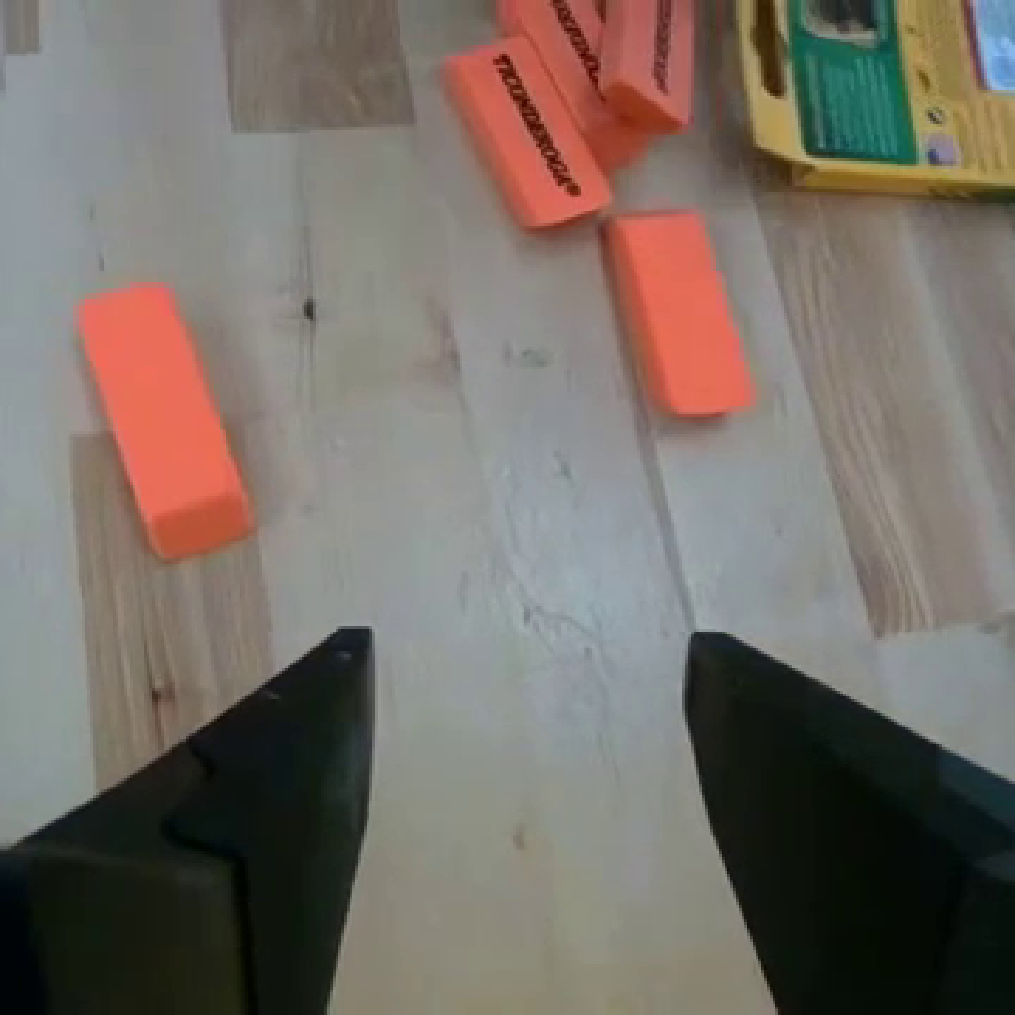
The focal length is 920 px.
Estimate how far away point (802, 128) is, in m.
0.238
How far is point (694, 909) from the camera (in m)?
0.194
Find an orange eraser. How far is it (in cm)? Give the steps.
Location: (179, 463)
Edge pixels: (118, 291), (208, 549)
Span in pixels = sqrt((208 - 118)^2 + (549 - 291)^2) = 273 px
Real span ≈ 5.9 cm
Distance = focal length * real span / span in pixels = 920 * 5.9 / 273 = 19.9 cm
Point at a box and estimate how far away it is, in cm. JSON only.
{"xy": [917, 97], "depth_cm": 24.7}
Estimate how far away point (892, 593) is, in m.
0.220
